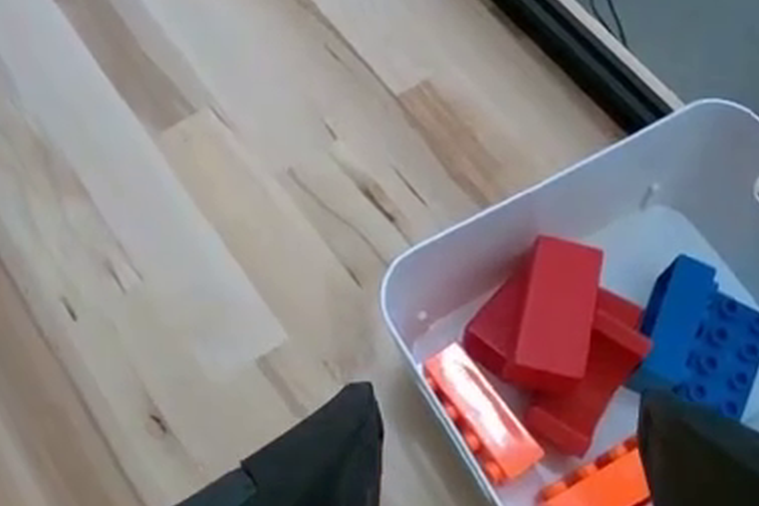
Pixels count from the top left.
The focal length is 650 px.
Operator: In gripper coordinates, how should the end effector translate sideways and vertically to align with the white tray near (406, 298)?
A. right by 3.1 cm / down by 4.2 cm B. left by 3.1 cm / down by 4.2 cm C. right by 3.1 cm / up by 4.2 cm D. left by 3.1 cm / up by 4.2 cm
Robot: B
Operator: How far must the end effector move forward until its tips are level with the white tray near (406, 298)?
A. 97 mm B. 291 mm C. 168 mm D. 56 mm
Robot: C
